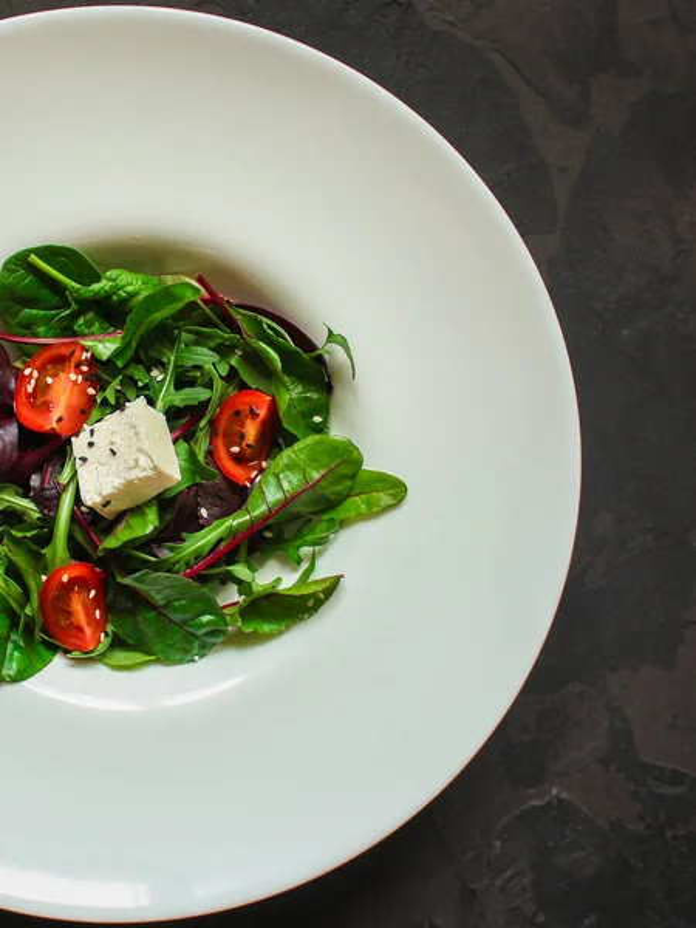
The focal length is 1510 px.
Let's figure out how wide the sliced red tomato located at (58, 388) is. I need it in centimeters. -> About 2.3 cm, judging by the image.
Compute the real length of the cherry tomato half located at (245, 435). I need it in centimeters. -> close to 2.8 cm
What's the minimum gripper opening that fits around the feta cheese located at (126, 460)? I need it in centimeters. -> I'd estimate 2.9 cm.
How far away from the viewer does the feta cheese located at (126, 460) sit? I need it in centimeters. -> 42.3 cm from the camera.
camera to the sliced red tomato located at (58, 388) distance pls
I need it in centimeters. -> The camera is 44.2 cm from the sliced red tomato located at (58, 388).
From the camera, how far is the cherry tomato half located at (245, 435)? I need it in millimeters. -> Estimated at 445 mm.
